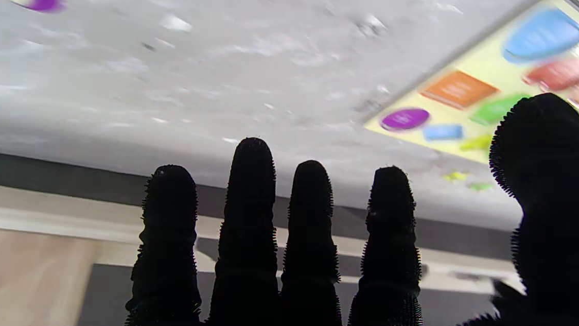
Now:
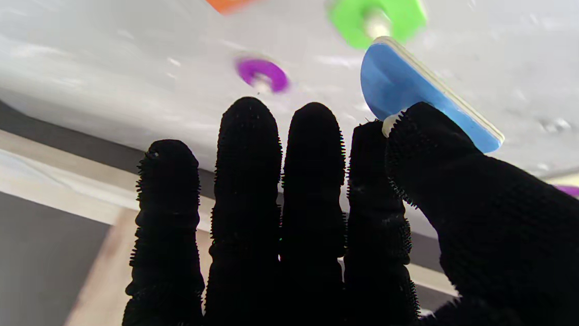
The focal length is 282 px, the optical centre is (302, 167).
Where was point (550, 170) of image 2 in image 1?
[391, 92]
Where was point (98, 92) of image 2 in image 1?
out of view
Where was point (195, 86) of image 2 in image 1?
out of view
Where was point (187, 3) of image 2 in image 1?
out of view
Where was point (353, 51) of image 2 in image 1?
out of view
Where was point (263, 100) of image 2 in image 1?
[50, 29]
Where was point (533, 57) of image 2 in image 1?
out of view
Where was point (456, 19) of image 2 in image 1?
out of view
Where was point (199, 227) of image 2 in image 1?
[57, 232]
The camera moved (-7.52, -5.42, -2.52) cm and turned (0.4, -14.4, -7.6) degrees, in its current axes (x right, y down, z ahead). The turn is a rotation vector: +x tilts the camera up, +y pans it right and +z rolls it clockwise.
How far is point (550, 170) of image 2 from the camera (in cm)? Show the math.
In image 1: (391, 92)
Lens distortion: small
With the camera's turn undone = (391, 92) rotated by (-0.4, 14.4, 7.6) degrees = (488, 104)
Parallax in y = 104 − 170 = -66 px
Pixels from centre = 104 − 167 = -63 px
Depth = (focal length × move down − pixels from centre × move ahead) / parallax = (282 × (-5.42) − (-63) × (-2.52)) / (-66) = (-1528.44 − 158.76) / (-66) = -1687.2 / (-66) = 25.6 cm
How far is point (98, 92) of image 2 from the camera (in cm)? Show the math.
In image 1: out of view, so can't triangulate
Depth by eye ≈ 33.6 cm
